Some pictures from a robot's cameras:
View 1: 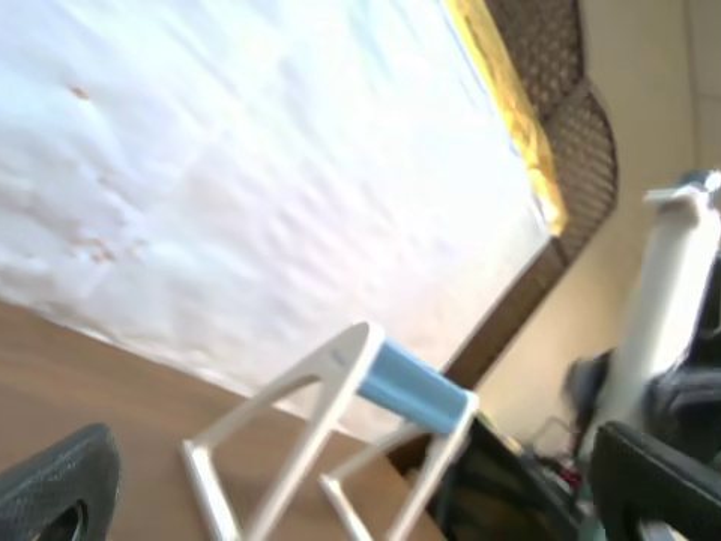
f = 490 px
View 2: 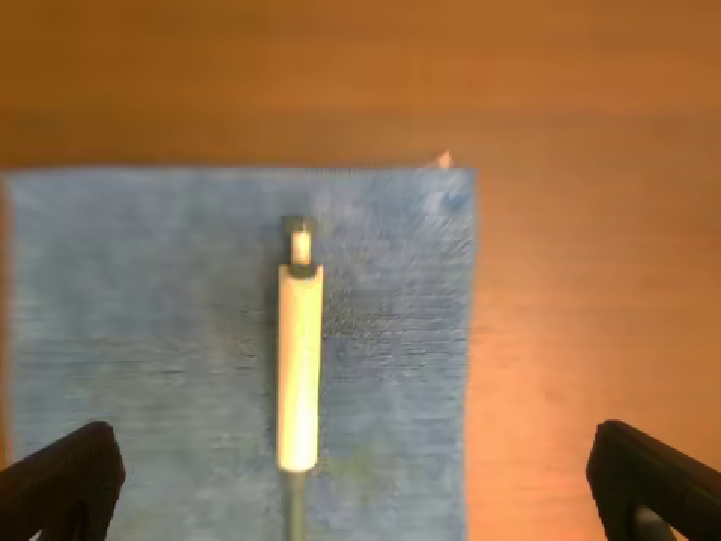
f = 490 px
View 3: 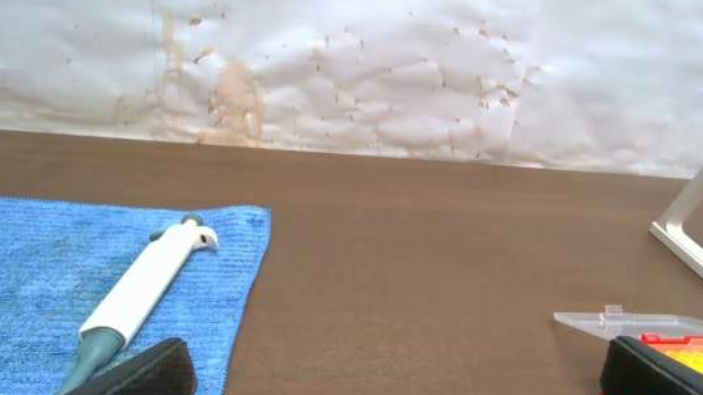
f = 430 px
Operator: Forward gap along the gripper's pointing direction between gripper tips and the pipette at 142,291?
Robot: 0.163 metres
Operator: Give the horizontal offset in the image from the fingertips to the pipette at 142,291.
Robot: 0.189 metres left
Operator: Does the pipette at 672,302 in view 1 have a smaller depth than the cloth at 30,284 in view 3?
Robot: yes
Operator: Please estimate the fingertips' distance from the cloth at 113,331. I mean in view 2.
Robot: 0.246 metres
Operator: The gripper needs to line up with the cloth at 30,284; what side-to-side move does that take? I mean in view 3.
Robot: 0.288 metres left
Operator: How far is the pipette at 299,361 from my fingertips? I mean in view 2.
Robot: 0.200 metres
